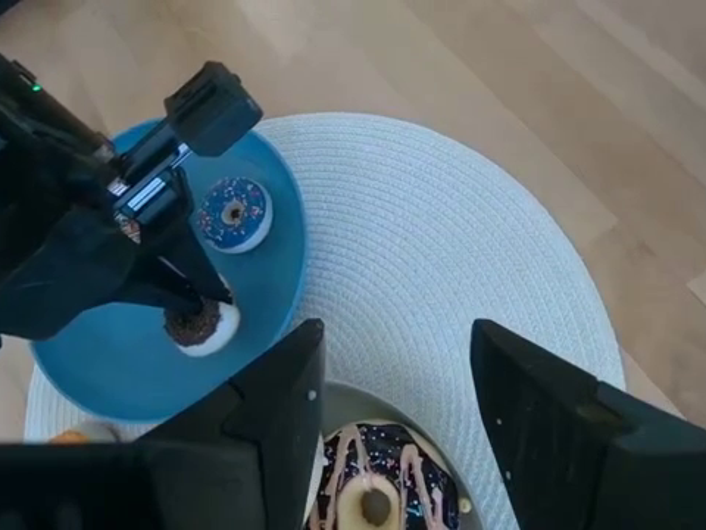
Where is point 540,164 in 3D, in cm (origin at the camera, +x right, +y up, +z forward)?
(11.6, 6.2, 29.0)

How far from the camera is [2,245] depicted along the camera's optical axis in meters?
0.156

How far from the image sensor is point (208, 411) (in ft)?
0.211

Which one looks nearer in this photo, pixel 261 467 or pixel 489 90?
pixel 261 467

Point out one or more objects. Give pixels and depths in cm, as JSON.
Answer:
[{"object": "placemat", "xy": [483, 252], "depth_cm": 28.4}]

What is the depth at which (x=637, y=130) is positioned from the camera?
28.1 cm

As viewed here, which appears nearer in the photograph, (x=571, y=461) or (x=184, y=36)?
(x=571, y=461)

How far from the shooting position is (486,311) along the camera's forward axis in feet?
0.899

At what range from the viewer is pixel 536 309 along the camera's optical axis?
267mm

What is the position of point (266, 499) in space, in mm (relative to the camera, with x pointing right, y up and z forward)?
(-11, -31, 63)

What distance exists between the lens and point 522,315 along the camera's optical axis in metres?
0.268

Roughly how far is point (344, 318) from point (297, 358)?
0.212 m

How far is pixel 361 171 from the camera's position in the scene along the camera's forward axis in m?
0.318

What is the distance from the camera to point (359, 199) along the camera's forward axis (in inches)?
12.29

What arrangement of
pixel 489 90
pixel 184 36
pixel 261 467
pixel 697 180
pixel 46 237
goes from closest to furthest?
1. pixel 261 467
2. pixel 46 237
3. pixel 697 180
4. pixel 489 90
5. pixel 184 36

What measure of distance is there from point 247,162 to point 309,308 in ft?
0.358

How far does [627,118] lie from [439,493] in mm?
244

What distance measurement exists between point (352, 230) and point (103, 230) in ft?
0.548
